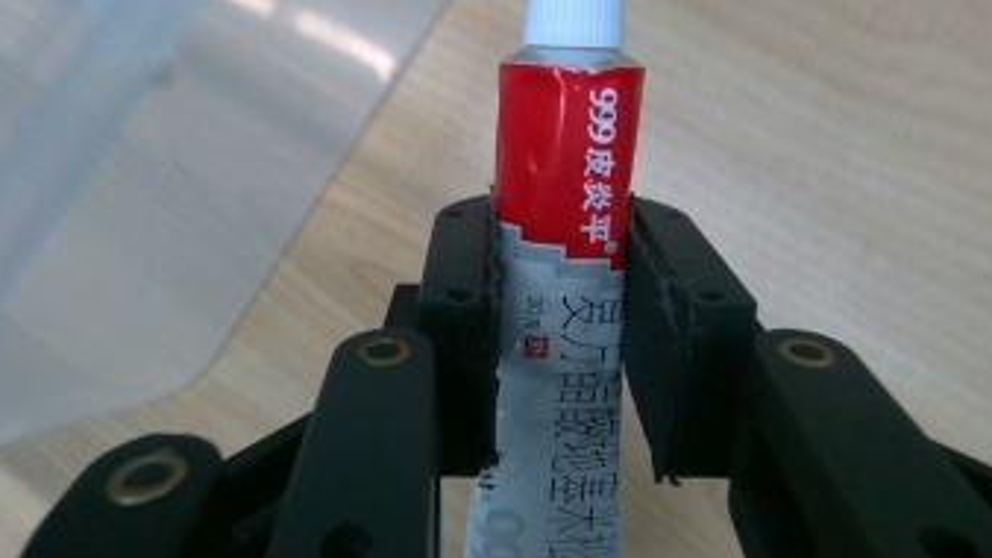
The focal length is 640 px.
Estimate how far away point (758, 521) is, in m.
0.07
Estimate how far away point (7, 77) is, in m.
0.20
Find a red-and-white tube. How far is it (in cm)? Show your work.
Pixel: (547, 494)
Opposite edges: (501, 243), (624, 249)
Size in the image = √((624 − 501)² + (249 − 243)²) = 123 px
True size ≈ 1.8 cm
Distance = focal length × true size ÷ size in the image = 640 × 1.8 ÷ 123 = 9.4 cm
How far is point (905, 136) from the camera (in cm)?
17.0
